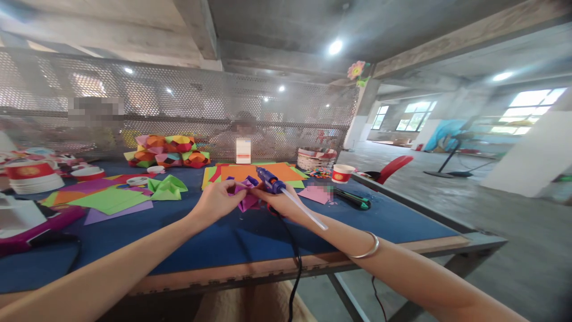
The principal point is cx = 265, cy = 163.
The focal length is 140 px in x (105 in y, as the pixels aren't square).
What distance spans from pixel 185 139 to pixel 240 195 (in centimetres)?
44.2

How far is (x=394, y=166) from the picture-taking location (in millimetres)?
1093

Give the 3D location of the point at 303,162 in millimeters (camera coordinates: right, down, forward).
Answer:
(179, -8, 670)

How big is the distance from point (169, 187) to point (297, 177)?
412 millimetres

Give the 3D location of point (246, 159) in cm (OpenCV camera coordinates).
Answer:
(-9.2, -2.2, 68.3)

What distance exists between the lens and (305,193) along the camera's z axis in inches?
17.00

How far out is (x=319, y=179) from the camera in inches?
21.74

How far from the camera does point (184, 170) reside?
0.599 m

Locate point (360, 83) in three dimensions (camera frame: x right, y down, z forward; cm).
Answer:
(42.8, -47.2, 63.5)

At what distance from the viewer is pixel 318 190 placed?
1.485 feet

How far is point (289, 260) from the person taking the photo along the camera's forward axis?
218 mm

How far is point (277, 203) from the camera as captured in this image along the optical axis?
260 millimetres

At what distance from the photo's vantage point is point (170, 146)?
560 millimetres

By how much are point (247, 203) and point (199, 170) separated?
0.406m

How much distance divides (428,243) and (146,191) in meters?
0.658

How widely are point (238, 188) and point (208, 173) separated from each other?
297 millimetres

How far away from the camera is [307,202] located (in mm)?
379

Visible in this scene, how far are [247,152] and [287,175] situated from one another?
251 millimetres
